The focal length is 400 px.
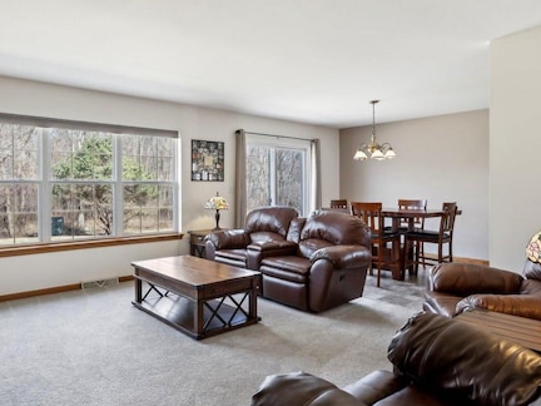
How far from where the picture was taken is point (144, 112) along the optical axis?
5.19 m

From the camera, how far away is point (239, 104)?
228 inches

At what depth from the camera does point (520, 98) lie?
3.38 meters

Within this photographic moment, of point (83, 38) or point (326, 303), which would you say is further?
point (326, 303)

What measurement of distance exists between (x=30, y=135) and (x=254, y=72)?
268cm

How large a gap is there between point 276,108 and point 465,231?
3.80m

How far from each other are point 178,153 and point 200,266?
2265 mm

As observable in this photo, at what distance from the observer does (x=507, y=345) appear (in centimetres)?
150

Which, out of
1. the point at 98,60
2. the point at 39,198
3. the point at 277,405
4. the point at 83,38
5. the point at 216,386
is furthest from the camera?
the point at 39,198

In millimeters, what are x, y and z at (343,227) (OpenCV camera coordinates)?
(793, 263, 4528)

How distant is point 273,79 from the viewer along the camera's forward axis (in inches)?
179

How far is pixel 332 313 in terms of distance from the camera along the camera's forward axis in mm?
3978

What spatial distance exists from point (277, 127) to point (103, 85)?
132 inches

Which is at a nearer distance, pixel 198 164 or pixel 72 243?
pixel 72 243

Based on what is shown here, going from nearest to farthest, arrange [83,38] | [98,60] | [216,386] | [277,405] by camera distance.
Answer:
[277,405], [216,386], [83,38], [98,60]

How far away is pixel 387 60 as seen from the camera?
3.96 meters

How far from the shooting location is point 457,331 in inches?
62.2

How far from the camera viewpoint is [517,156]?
3.41 m

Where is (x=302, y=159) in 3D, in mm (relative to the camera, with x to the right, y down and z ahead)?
(594, -851, 7797)

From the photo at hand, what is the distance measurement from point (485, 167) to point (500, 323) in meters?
5.19

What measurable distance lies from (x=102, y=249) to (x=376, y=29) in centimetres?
390

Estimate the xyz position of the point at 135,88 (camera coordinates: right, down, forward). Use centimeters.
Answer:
(-166, -141, 466)
